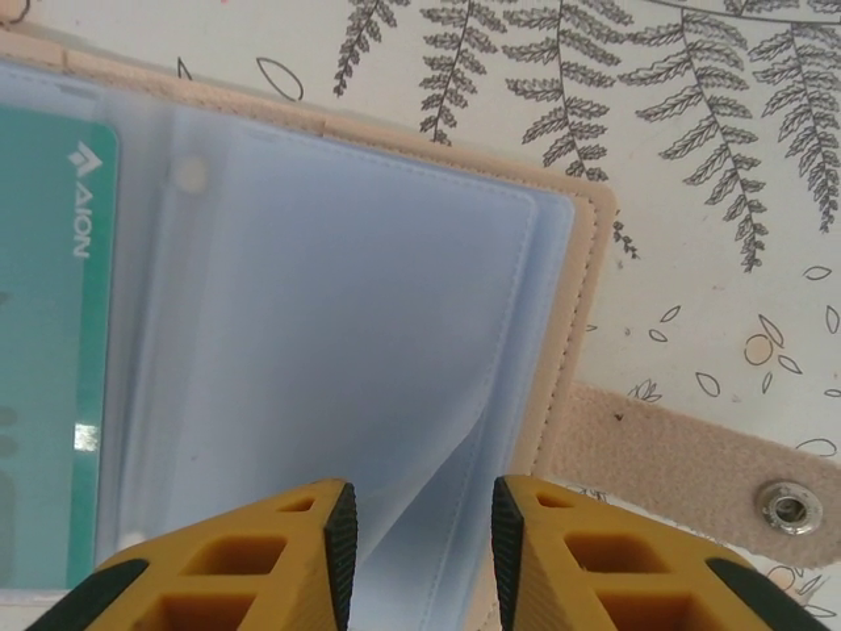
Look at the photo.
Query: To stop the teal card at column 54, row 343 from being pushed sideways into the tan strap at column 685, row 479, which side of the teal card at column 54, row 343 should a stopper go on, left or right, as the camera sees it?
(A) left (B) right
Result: B
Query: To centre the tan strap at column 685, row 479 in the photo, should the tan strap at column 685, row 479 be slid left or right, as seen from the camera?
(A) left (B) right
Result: A
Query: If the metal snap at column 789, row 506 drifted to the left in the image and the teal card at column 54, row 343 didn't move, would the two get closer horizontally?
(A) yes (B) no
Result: A
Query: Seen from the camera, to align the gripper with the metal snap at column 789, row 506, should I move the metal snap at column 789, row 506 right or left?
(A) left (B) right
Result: A
